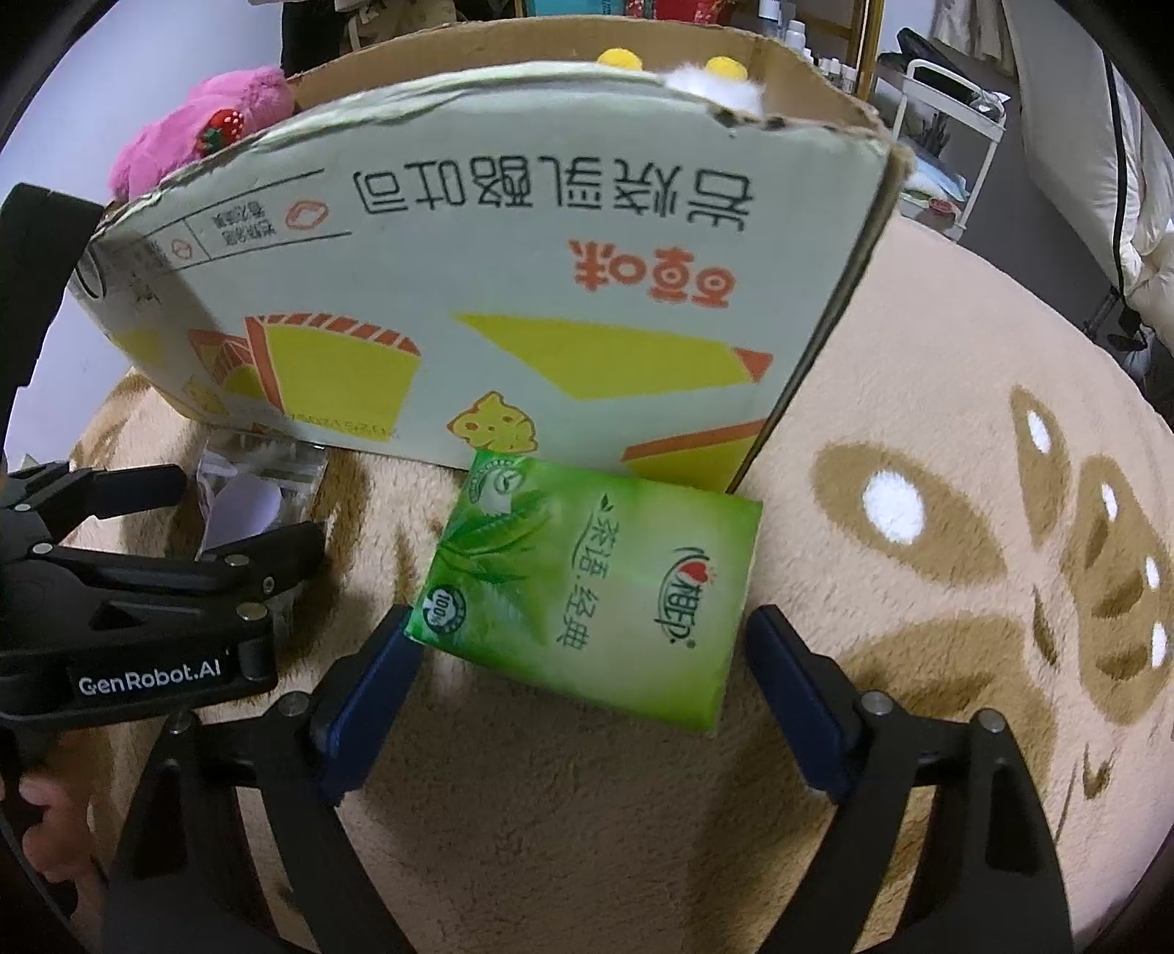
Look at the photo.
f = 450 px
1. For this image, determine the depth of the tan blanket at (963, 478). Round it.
0.13 metres
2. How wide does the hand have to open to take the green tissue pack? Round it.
0.05 metres
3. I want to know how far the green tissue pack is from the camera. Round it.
0.09 metres
